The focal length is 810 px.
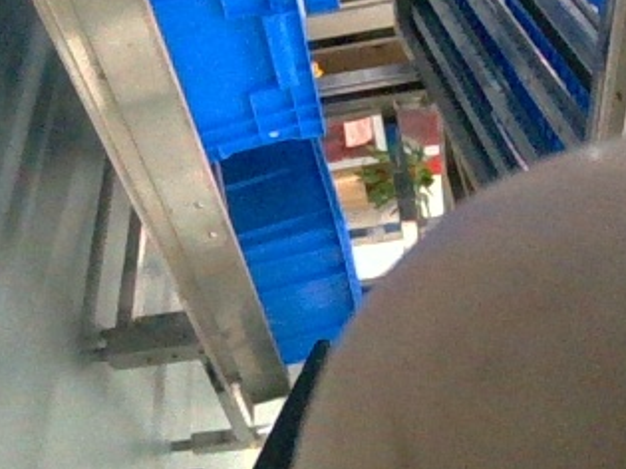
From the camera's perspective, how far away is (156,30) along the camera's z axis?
0.810 m

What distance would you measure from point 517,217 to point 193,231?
0.979 meters

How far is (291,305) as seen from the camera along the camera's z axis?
1.247m

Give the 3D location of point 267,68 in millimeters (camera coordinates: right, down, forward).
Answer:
(-54, -201, 953)

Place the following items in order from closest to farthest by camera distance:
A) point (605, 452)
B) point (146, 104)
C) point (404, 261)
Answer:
point (605, 452) → point (404, 261) → point (146, 104)

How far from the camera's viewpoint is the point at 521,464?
0.075 m

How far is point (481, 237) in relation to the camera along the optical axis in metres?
0.091

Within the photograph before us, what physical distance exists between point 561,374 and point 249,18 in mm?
865

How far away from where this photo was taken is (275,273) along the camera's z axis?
1183 mm

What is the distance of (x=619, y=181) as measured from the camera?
0.285 feet

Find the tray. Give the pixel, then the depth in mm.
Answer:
[283,233], 1130 mm

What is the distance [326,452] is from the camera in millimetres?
91

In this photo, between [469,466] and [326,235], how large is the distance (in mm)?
1057

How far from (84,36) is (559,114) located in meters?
0.687

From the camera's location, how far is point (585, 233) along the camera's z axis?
8.4 centimetres

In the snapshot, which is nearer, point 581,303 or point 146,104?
point 581,303

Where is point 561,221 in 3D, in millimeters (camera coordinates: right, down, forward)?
(27, -1, 87)
